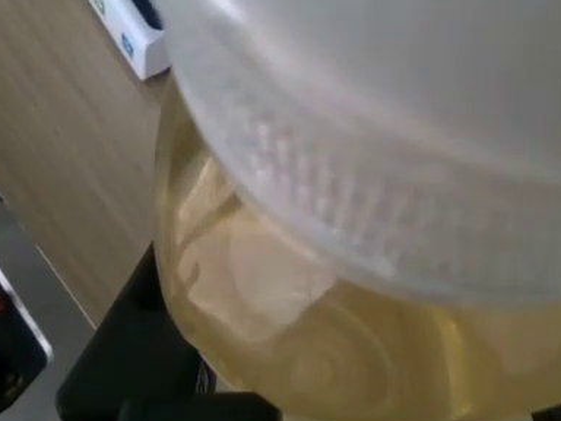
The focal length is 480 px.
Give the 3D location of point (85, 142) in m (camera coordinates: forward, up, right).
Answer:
(0.383, 0.054, -0.152)

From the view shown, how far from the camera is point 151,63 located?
38.9 centimetres

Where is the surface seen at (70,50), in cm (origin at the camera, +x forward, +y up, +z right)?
(40.0, 13.3, -17.3)

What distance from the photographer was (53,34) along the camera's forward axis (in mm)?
401

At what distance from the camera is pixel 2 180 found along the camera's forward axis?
362mm

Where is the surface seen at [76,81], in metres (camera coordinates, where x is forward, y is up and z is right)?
(0.395, 0.106, -0.165)

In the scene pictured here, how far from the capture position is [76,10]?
411mm

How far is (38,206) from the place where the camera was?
1.191 feet

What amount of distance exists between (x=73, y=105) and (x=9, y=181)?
0.249 feet

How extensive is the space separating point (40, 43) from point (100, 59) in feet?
0.15

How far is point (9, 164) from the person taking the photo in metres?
0.37

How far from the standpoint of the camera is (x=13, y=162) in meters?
0.37

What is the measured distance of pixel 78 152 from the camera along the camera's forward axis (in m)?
0.38

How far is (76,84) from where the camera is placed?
1.293 ft
